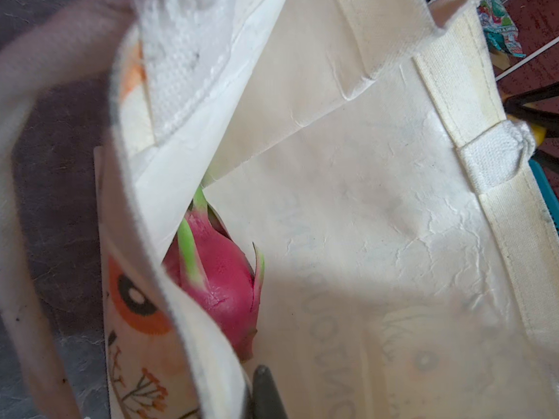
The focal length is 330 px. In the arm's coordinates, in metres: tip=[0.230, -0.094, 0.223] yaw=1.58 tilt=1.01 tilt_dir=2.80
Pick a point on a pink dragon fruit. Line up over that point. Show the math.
Pink dragon fruit: at (219, 282)
Where the gripper would land: (108, 377)
Offset right in the picture ≈ 0.051 m
Offset up in the picture ≈ 0.058 m
Picture right, in the arm's axes = (cos(yaw), sin(yaw)) = (cos(1.58), sin(1.58)) = (-0.009, 1.000)
Picture up, in the arm's axes = (-sin(yaw), cos(yaw)) = (-1.000, -0.009)
Move = offset right · picture right + offset up · picture up = 0.051 · (-0.009, 1.000) + 0.058 · (-1.000, -0.009) = (-0.058, 0.050) m
New position = tip + move = (0.230, -0.094) + (-0.058, 0.050) = (0.172, -0.044) m
Length of the move = √((-0.058)² + 0.050²) = 0.077 m
Already lined up (within 0.02 m)? 0.077 ≥ 0.02, so no
